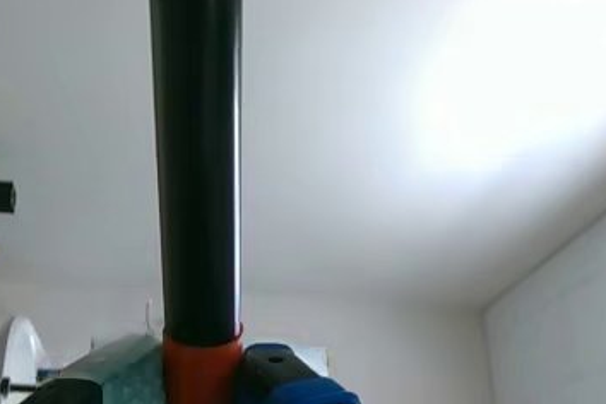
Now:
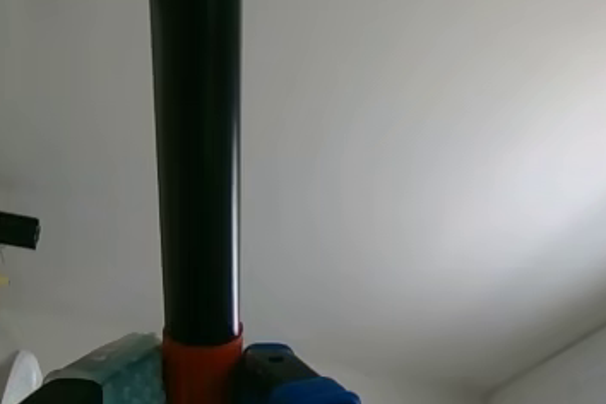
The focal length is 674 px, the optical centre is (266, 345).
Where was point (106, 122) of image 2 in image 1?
[65, 74]
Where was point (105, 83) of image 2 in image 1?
[57, 33]
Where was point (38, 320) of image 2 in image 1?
[30, 287]
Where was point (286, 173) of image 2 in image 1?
[252, 106]
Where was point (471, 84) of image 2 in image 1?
out of view
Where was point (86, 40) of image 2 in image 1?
out of view
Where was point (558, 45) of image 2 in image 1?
out of view
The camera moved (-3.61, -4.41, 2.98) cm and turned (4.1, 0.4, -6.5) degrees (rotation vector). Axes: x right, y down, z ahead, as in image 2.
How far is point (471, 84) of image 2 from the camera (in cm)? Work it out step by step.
Match in image 1: out of view, so can't triangulate
Depth ≈ 130.8 cm
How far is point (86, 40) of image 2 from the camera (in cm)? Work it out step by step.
Match in image 1: out of view, so can't triangulate
Depth ≈ 129.1 cm
